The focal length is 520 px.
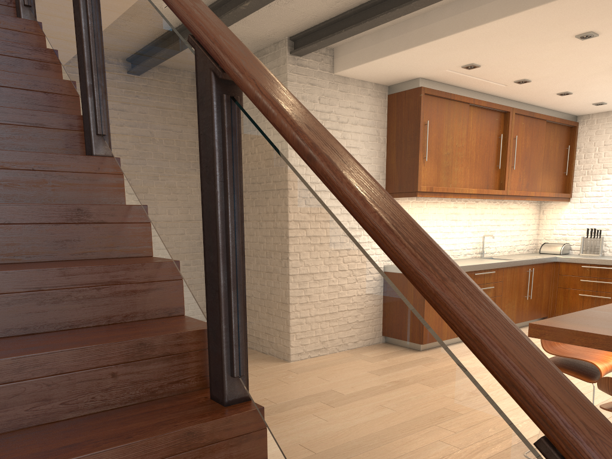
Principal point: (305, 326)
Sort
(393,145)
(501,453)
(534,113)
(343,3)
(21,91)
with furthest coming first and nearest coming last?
(534,113) → (393,145) → (343,3) → (21,91) → (501,453)

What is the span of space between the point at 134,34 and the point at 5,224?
74 centimetres

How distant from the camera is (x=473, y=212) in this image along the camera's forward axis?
6.79m

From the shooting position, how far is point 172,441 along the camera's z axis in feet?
4.27

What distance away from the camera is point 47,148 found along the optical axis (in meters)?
2.14

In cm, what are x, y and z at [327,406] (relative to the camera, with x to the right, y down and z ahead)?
(5, 18, 116)

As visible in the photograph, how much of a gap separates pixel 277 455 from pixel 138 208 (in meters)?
1.86

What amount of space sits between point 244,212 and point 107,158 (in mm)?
1027

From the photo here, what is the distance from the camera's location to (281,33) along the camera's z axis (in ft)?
15.1

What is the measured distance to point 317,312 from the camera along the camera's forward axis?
114 centimetres

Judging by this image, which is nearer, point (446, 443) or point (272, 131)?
point (446, 443)

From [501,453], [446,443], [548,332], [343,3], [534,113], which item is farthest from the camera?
[534,113]

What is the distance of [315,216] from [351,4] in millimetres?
3657

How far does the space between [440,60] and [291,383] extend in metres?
4.40

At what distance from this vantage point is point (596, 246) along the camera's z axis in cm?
715

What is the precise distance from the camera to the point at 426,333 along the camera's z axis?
91 cm

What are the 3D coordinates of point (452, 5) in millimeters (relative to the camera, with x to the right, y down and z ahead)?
(1116, -2446, 3963)

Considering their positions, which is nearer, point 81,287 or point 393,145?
point 81,287

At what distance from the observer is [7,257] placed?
5.48 feet

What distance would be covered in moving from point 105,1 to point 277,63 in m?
3.26

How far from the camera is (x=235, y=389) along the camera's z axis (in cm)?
147

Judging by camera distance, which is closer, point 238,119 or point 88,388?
point 238,119

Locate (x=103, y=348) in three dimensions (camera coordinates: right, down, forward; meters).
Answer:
(-0.55, 0.06, 1.41)
